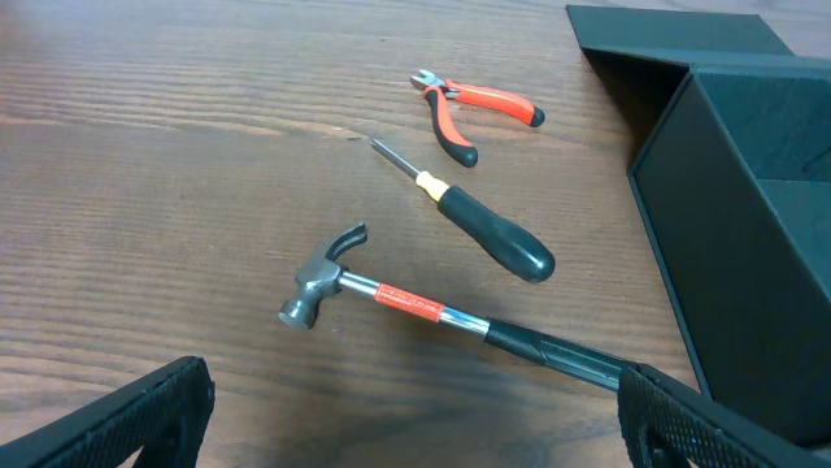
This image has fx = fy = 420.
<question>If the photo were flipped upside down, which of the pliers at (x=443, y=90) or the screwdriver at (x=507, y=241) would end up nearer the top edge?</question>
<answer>the screwdriver</answer>
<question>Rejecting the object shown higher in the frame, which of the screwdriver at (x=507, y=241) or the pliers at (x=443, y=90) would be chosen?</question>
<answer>the screwdriver</answer>
